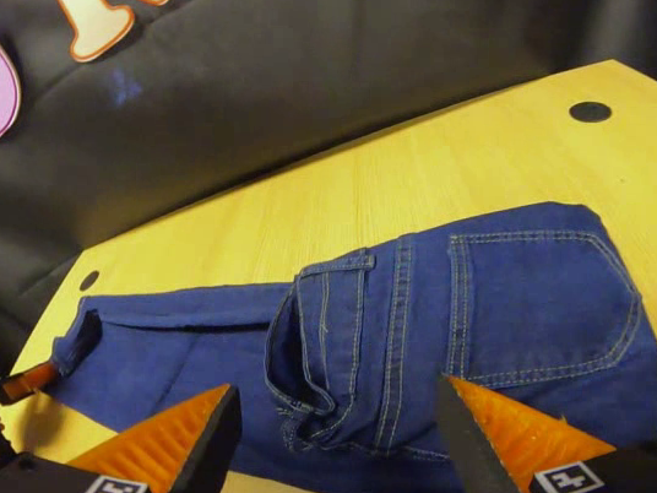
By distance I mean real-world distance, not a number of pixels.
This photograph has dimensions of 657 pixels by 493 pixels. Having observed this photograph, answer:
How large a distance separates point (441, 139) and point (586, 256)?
31.1 cm

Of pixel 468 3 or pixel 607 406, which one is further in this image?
pixel 468 3

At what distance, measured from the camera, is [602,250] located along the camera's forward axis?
212mm

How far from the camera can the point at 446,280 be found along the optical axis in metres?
0.244

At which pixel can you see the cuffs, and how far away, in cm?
(76,340), 40.6 cm

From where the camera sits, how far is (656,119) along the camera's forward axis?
12.79 inches

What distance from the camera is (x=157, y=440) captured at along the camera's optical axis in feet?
0.321

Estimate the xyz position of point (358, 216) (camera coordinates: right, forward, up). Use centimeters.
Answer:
(3.3, 43.2, 3.7)

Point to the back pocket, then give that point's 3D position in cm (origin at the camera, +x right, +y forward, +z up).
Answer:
[541, 301], at (12.9, 21.2, -3.9)

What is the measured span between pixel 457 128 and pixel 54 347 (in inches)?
25.14

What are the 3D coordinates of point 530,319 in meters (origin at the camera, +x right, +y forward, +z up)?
(0.119, 0.208, -0.051)

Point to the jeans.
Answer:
(405, 351)

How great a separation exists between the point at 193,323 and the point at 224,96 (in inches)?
12.60

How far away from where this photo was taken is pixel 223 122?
48.8cm

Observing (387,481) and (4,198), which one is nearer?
(387,481)

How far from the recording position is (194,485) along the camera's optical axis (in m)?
0.082

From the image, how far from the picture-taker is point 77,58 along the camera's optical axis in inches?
15.45

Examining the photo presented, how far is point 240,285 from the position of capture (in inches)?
15.74

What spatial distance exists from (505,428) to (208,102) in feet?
1.658
